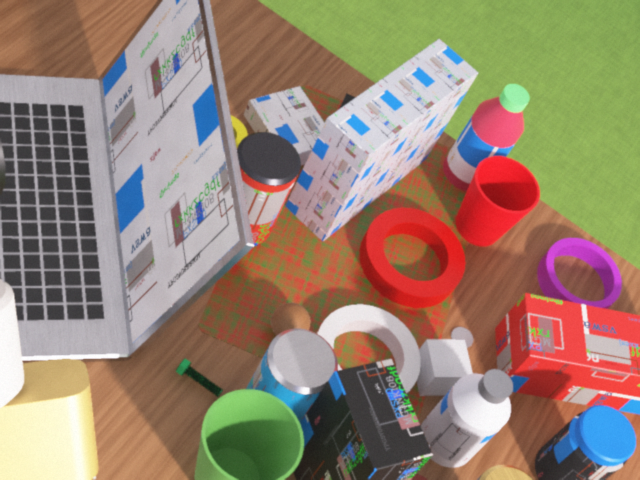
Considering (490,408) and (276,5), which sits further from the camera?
(276,5)

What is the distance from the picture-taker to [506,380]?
1.114 meters

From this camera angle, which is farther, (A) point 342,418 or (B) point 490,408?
(B) point 490,408

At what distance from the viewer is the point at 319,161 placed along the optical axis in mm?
1231

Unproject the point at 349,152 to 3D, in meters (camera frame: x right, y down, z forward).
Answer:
(0.029, -0.087, 1.193)

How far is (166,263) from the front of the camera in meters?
1.116

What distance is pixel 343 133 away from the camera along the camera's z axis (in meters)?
1.184

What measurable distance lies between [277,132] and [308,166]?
9.9cm

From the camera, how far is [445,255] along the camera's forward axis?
1318 mm

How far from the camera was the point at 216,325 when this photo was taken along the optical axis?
1204mm

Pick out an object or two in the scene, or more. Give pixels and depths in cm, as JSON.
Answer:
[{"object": "bottle", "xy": [468, 417], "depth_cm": 112.1}, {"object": "ball", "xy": [290, 318], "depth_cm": 118.9}]

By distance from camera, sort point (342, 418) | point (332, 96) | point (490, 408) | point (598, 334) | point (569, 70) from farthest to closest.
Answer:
point (569, 70), point (332, 96), point (598, 334), point (490, 408), point (342, 418)

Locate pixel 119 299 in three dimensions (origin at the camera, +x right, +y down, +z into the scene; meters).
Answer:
(-0.197, 0.059, 1.174)

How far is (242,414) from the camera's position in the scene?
3.576 feet

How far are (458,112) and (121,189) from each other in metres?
1.286

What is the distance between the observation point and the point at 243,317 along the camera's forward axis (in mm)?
1218

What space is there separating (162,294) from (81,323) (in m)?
0.095

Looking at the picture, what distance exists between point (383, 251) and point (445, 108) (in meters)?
0.168
